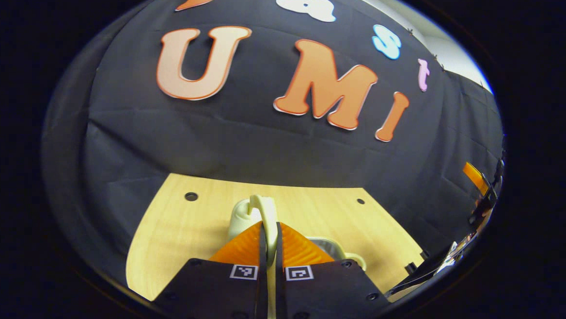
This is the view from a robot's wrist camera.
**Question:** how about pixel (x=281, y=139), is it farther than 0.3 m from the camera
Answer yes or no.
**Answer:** yes

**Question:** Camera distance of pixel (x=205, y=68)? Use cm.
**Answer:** 37

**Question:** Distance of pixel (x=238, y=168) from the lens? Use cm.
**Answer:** 67

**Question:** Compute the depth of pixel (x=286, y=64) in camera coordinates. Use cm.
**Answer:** 42

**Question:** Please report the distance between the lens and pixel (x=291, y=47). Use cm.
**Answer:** 38

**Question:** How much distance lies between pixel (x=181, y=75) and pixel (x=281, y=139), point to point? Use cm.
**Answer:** 47

